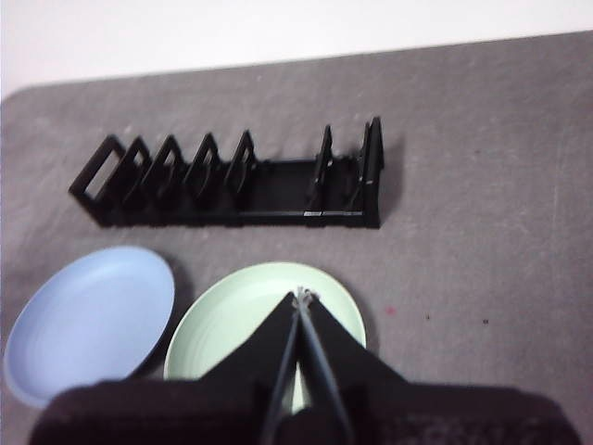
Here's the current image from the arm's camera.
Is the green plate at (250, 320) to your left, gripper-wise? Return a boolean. True
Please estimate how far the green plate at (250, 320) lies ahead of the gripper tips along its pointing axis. 27.7 centimetres
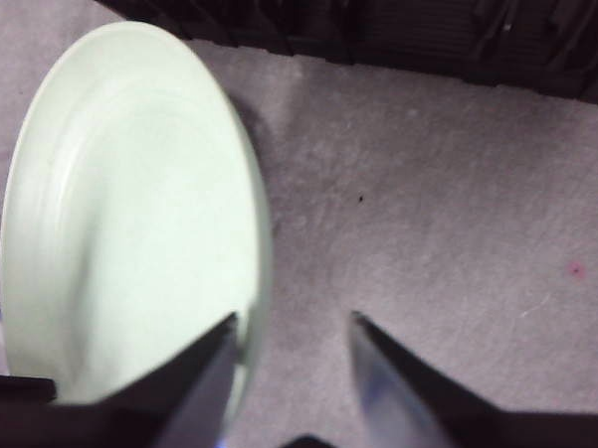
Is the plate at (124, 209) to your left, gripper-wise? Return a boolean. True
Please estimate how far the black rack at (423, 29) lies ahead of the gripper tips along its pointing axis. 26.2 centimetres
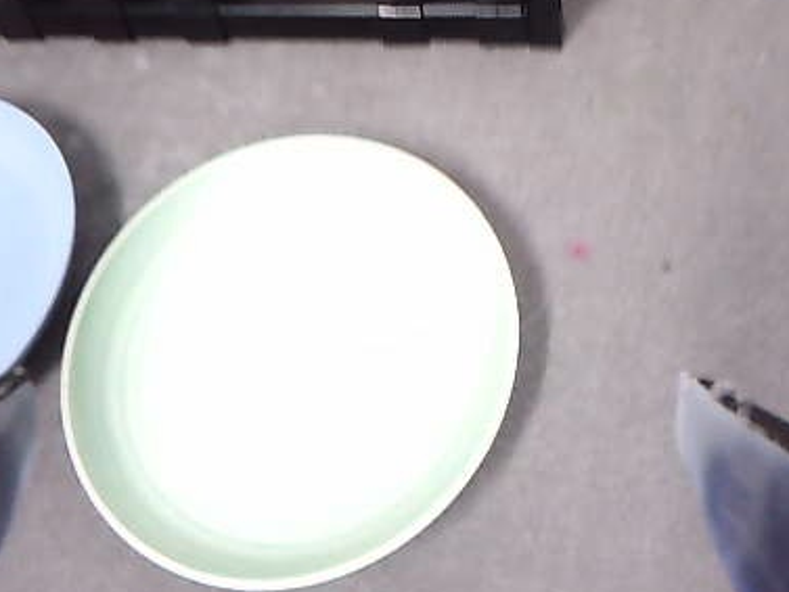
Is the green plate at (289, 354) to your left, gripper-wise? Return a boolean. True
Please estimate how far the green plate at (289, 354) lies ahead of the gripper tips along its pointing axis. 25.7 centimetres
